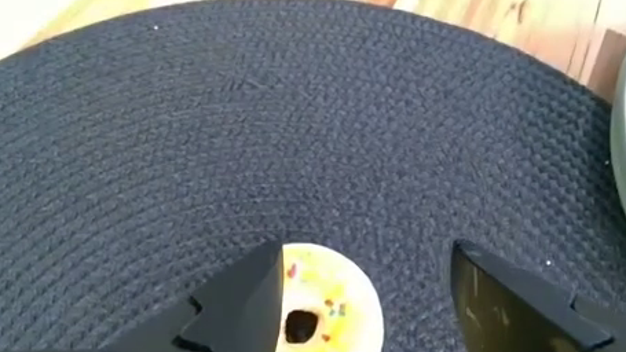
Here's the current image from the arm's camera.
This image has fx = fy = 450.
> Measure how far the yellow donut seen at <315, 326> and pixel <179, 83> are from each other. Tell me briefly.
Around 4.0in, point to point.
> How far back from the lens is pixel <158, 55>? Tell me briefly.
6.9in, roughly.
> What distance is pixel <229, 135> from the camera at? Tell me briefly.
Estimated at 6.3in.
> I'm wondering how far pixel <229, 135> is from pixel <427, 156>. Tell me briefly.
2.8in or so.
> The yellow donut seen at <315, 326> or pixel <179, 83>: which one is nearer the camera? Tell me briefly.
The yellow donut seen at <315, 326>, it seems.
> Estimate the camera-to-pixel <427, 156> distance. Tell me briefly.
Pixel <427, 156> sits about 6.3in away.
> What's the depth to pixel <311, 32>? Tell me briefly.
It's 7.1in away.
